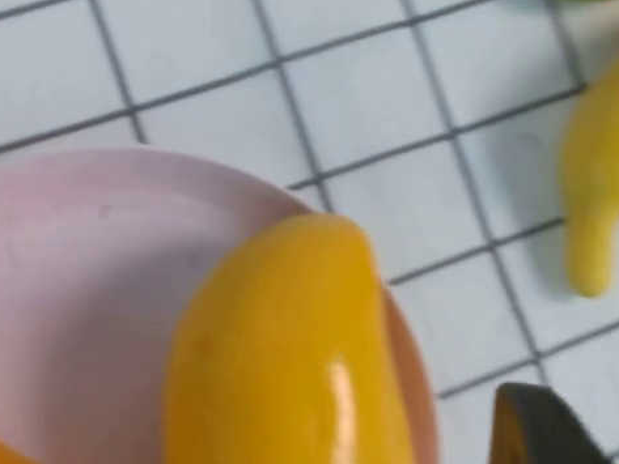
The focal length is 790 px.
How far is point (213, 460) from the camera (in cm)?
18.6
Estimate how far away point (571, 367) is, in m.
0.259
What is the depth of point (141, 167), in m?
0.238
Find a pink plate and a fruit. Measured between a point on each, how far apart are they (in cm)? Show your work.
Pink plate: at (37, 281), depth ~ 23.8 cm
Fruit: at (289, 454), depth ~ 18.4 cm
Gap across the image ~ 8.6 cm
Depth gap = 23.8 - 18.4 = 5.4 cm
Straight-line distance = sqrt(gap across the image**2 + depth gap**2) = sqrt(8.6**2 + 5.4**2) = 10.2 cm
